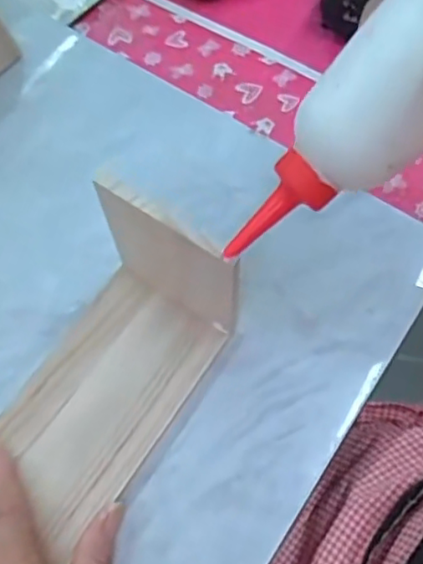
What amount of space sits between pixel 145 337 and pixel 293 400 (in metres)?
0.100

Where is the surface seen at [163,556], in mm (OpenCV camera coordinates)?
(-27, 154, 349)

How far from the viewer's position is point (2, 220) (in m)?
0.434

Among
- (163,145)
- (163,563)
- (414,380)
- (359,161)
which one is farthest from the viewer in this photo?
(414,380)

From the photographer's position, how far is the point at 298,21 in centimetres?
52.4

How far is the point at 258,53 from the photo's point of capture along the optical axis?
0.511 metres

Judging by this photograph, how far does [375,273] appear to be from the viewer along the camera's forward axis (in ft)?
1.370

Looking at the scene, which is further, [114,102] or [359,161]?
[114,102]

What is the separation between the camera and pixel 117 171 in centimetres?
44.7

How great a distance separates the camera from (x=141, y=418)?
0.372 meters

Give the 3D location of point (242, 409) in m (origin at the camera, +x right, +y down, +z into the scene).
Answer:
(0.019, 0.078, 0.378)

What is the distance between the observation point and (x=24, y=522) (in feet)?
1.082

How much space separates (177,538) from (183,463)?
0.040 metres

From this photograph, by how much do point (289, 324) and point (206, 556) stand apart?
146 mm

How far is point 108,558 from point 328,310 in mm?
199

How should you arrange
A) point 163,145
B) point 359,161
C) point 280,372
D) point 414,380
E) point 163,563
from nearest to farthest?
point 359,161
point 163,563
point 280,372
point 163,145
point 414,380

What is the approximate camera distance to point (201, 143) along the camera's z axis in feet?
1.496

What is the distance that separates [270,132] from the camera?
47.4cm

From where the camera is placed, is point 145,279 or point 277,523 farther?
point 145,279

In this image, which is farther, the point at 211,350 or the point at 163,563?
the point at 211,350

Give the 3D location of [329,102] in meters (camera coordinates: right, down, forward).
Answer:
(0.049, -0.074, 0.245)

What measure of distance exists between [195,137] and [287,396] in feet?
0.677

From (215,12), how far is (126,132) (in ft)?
0.513
